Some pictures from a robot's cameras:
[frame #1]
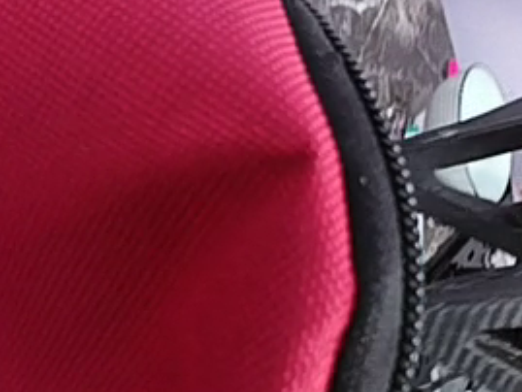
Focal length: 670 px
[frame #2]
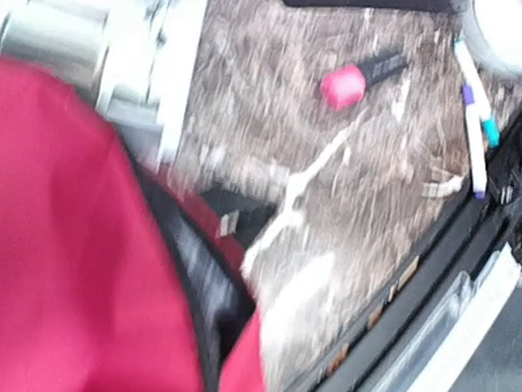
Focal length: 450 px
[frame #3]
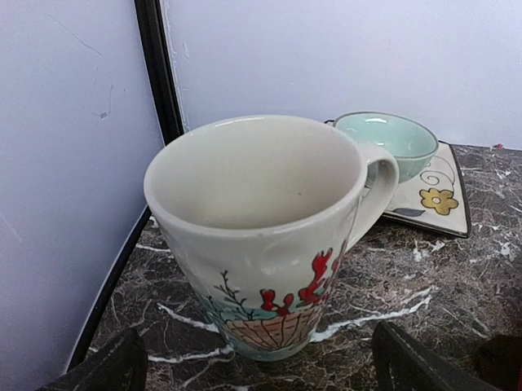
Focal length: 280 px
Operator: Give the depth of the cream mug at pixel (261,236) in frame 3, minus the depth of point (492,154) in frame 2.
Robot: -362 millimetres.
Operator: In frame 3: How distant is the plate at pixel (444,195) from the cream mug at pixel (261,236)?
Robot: ~290 millimetres.
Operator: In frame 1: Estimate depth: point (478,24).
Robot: ~671 millimetres.
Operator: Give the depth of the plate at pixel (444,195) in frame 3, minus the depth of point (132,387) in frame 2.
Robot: 73 millimetres.
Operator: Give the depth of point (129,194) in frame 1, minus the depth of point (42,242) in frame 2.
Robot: -117 millimetres.
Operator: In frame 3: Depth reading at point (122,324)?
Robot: ~197 millimetres.
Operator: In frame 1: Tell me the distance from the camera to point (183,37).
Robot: ~78 millimetres.
